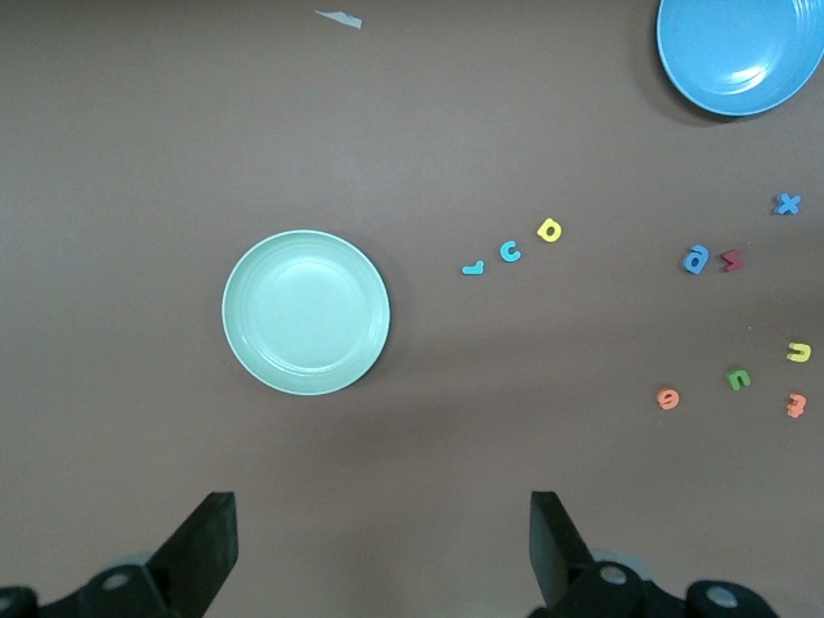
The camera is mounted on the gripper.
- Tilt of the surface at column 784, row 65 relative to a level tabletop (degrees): 23°
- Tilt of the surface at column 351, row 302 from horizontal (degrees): 3°
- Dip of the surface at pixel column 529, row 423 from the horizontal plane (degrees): 0°
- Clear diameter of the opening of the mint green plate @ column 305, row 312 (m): 0.184 meters
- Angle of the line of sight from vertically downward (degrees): 7°
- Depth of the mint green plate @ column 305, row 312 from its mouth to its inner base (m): 0.017 meters
